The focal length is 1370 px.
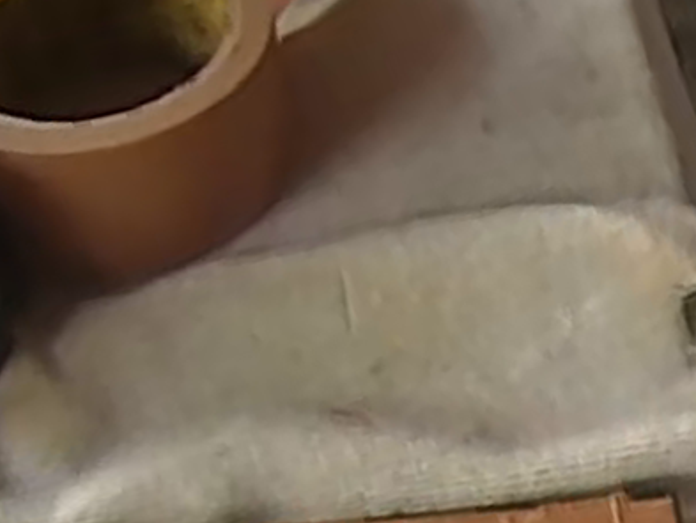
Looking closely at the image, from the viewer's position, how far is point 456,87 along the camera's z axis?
1.329ft

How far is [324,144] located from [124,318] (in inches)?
3.25

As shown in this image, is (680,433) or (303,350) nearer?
(680,433)

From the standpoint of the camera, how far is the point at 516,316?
0.34 metres

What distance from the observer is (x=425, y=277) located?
343mm

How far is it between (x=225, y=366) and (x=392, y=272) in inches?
1.86

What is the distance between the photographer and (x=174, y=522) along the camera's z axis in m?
0.31

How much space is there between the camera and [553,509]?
295 mm

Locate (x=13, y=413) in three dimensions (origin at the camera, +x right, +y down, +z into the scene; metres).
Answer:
(-0.080, 0.036, 0.335)

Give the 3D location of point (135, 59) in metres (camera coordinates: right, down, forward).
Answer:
(-0.065, -0.062, 0.419)

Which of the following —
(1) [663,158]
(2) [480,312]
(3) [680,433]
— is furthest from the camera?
(1) [663,158]

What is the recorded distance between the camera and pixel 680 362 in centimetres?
33.0

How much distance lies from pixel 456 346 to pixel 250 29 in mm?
98

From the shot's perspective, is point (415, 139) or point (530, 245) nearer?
point (530, 245)

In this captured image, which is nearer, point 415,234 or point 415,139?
point 415,234

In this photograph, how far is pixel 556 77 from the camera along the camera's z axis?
0.41 meters

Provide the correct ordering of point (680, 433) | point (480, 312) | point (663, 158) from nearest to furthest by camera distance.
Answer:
point (680, 433) < point (480, 312) < point (663, 158)

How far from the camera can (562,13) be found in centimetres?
43.0

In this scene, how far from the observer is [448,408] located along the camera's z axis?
0.33 metres

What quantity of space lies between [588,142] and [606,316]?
0.07 metres

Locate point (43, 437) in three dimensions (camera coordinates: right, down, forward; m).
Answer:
(-0.072, 0.042, 0.332)

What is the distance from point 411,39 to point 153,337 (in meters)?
0.13

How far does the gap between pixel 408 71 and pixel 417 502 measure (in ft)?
0.50
